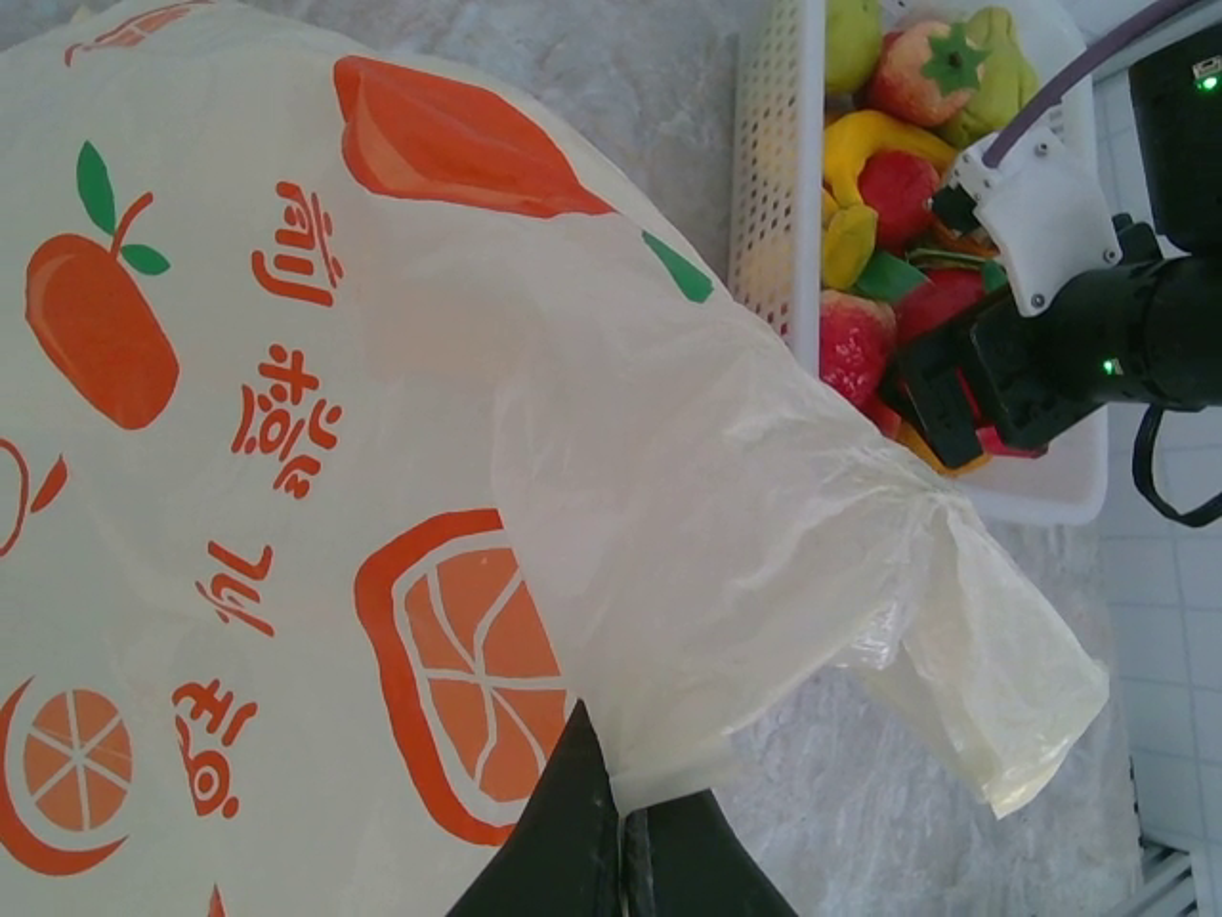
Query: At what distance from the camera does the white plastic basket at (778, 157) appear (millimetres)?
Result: About 393 mm
